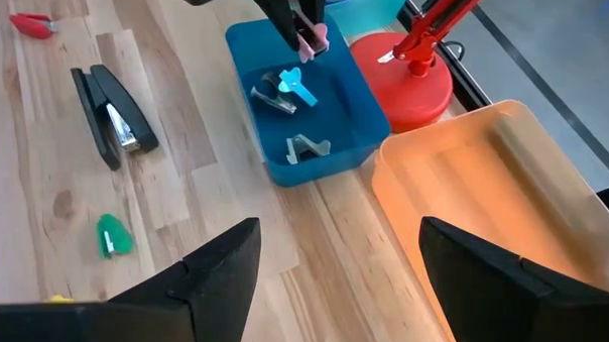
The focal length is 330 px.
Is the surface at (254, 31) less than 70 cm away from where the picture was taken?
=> Yep.
